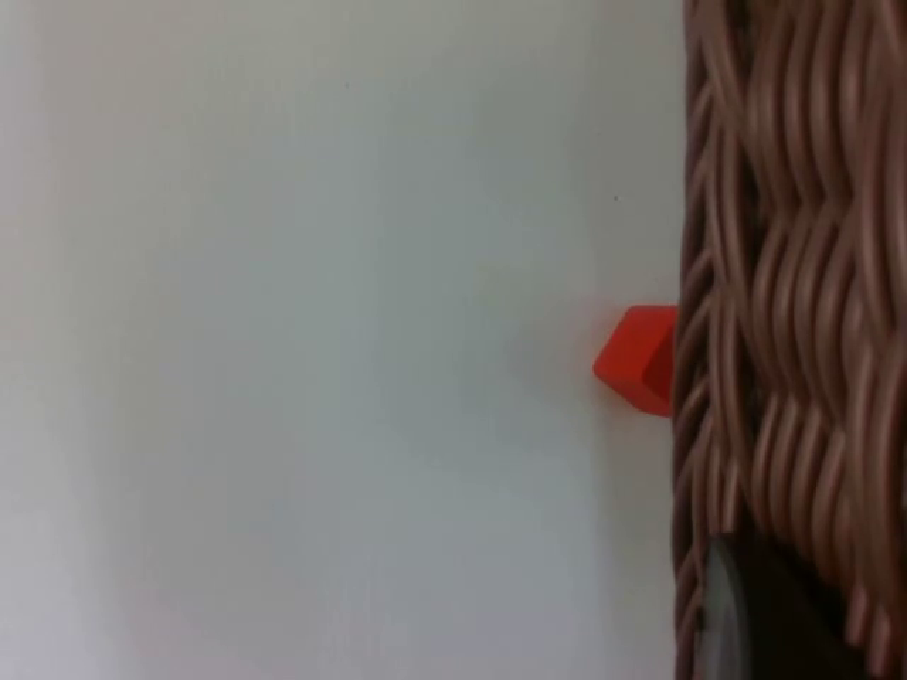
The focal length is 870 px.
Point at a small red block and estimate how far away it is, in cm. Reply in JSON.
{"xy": [638, 359], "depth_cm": 30.0}
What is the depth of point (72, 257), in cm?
25.0
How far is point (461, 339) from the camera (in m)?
0.298
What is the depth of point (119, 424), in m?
0.256
